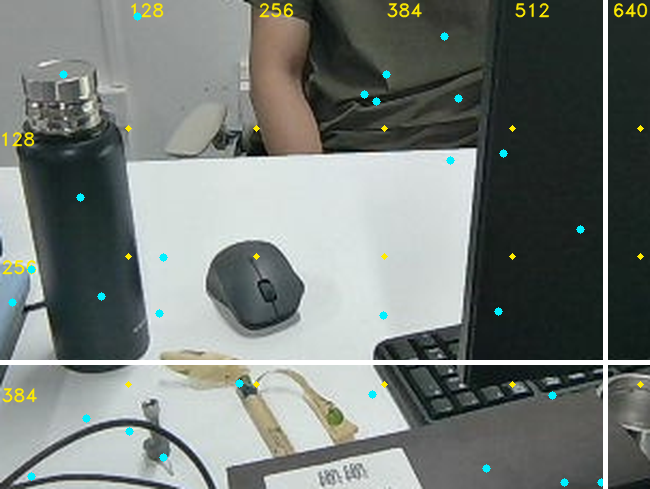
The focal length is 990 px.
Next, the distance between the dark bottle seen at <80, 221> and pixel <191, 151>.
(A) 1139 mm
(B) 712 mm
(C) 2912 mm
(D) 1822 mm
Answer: (B)
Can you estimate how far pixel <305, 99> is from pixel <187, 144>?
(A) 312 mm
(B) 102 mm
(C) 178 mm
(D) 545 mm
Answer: (C)
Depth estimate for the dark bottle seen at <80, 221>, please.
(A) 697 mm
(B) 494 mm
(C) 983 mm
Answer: (A)
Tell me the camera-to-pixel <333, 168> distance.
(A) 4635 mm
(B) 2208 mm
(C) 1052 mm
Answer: (C)
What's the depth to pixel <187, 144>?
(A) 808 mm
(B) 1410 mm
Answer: (B)
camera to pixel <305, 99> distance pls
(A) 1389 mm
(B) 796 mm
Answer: (A)
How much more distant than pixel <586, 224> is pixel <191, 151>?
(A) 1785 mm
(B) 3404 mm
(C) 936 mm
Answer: (C)
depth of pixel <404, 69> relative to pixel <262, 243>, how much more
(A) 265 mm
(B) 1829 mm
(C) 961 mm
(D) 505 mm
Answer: (D)
